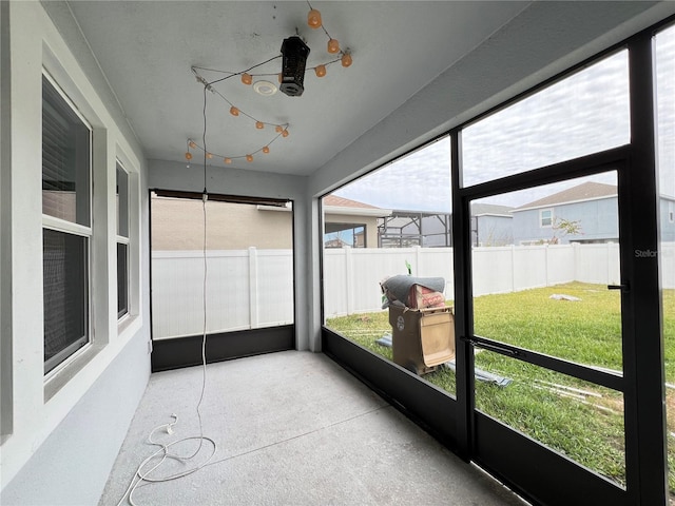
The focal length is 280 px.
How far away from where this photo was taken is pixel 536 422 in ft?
5.16

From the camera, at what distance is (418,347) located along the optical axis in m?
2.47

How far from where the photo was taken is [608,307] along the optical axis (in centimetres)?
128

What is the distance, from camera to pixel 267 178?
386 centimetres

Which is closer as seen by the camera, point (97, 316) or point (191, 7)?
point (191, 7)

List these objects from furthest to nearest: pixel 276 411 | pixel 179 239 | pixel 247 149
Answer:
1. pixel 179 239
2. pixel 247 149
3. pixel 276 411

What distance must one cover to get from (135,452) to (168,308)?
5.92 ft

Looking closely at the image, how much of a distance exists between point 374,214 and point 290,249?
1415 millimetres

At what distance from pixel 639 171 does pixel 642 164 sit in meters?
0.02

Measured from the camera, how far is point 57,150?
139 centimetres

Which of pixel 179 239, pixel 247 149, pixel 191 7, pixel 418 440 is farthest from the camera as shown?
pixel 179 239

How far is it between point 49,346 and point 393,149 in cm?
240

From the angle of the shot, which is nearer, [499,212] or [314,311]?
[499,212]

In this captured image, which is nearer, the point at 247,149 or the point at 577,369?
the point at 577,369

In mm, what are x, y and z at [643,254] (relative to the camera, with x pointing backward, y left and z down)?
(-1122, -1210, 6)

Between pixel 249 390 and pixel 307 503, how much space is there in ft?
4.84

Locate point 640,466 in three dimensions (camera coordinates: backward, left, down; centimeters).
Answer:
(-115, -123, 87)

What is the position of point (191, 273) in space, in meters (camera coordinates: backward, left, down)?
(-3.57, 1.83, 0.26)

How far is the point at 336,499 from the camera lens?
5.08ft

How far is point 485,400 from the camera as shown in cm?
179

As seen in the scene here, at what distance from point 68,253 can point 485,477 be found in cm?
264

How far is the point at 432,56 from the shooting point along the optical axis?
1660mm

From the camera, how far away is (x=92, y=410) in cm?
151
